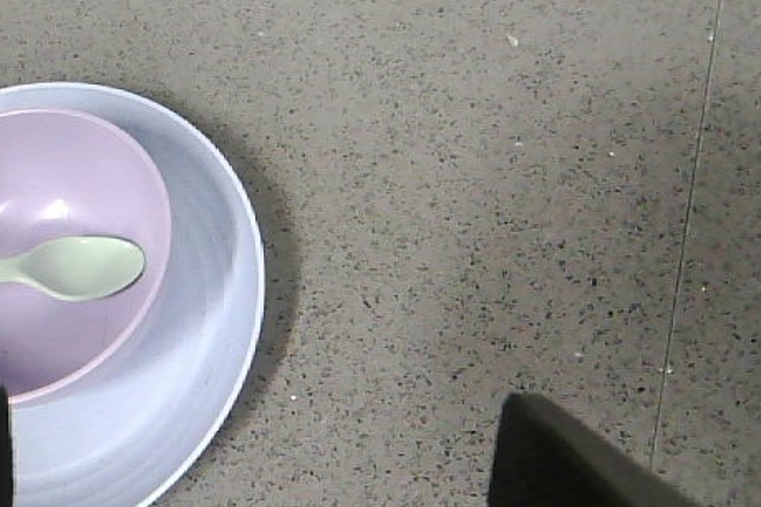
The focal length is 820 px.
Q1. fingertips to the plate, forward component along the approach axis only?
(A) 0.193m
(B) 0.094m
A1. A

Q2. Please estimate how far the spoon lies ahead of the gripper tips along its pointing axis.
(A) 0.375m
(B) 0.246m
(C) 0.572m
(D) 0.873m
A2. B

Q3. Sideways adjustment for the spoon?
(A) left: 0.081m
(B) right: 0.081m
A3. A

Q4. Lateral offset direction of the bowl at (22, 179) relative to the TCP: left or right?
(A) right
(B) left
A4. B

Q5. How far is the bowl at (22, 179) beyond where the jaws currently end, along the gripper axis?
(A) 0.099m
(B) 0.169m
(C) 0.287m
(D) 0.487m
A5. C

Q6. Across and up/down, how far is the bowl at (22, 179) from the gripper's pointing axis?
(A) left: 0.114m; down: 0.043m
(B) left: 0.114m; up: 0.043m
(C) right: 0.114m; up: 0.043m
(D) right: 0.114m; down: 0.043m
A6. A

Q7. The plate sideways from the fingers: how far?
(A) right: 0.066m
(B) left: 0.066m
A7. B

